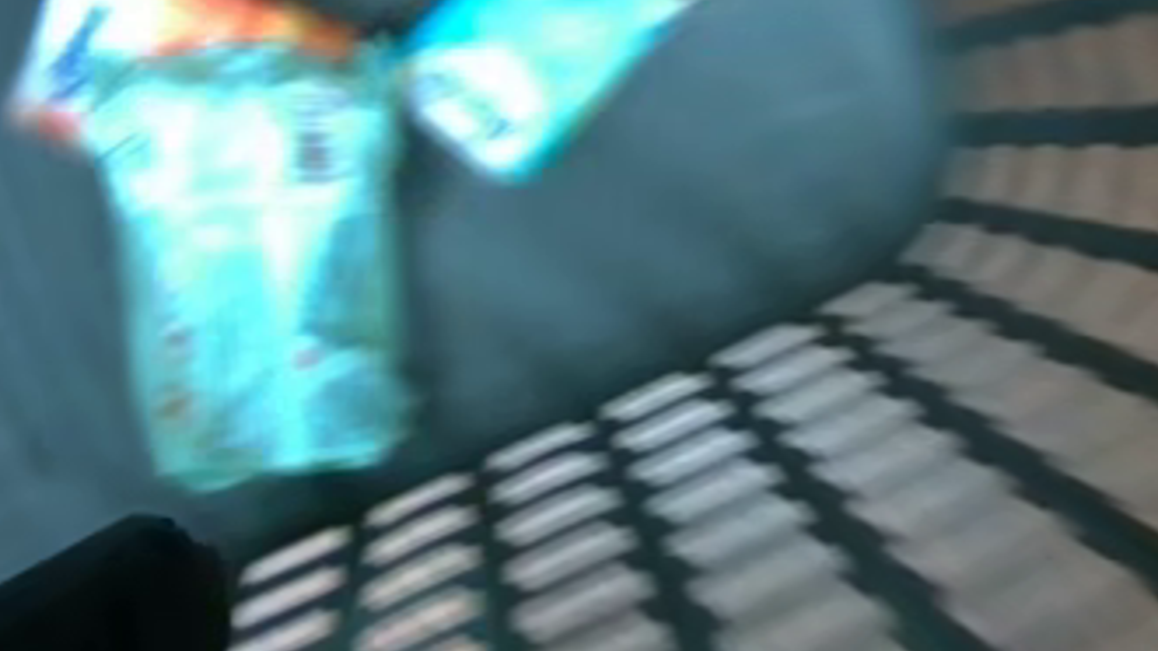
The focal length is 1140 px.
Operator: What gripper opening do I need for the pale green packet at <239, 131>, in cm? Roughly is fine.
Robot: Around 7 cm.
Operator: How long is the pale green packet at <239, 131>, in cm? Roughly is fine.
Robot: Around 12 cm.
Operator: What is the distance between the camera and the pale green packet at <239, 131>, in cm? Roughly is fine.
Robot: Around 30 cm.
